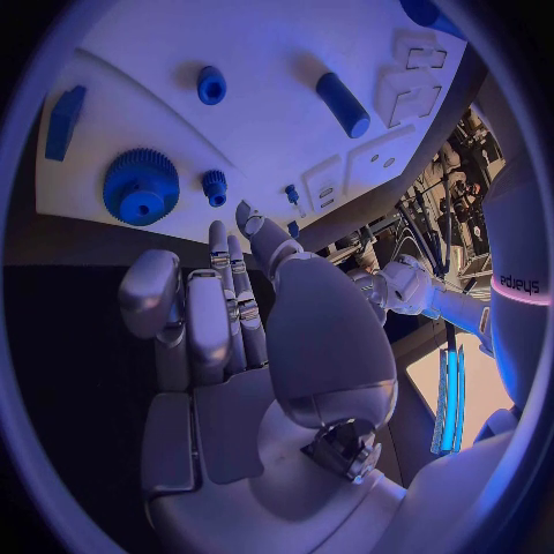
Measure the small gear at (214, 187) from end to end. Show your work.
True size ≈ 2.9 cm
Edge pixels: (214, 170), (214, 207)
Apparent size = 207 - 170 = 37 px
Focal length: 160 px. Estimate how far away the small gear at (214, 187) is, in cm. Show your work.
Depth = focal length * true size / apparent size = 160 * 2.9 / 37 = 12.5 cm
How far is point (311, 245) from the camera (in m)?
0.549
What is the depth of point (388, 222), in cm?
114.5
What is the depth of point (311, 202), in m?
0.251
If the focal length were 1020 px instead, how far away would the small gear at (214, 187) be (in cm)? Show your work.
Depth = focal length * true size / apparent size = 1020 * 2.9 / 37 = 79.9 cm
